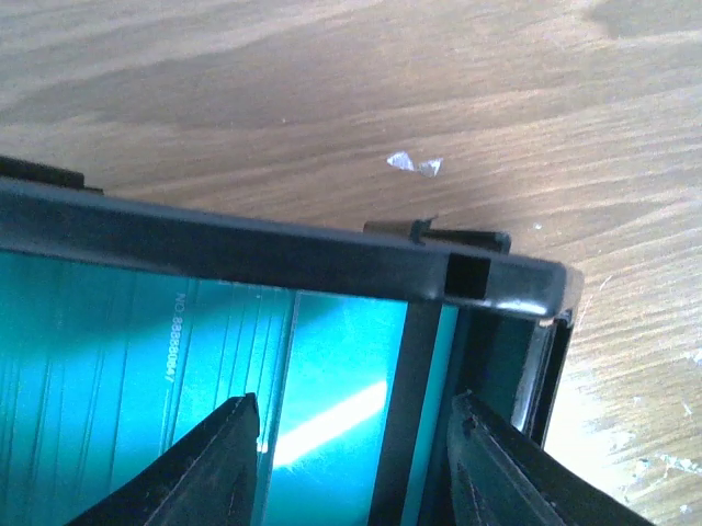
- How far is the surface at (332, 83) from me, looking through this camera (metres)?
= 0.137
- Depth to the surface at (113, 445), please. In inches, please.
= 4.5
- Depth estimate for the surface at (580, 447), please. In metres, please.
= 0.165
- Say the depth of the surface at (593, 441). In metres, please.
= 0.165
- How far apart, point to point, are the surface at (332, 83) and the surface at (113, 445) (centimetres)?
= 12.4
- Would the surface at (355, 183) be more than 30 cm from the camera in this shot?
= no
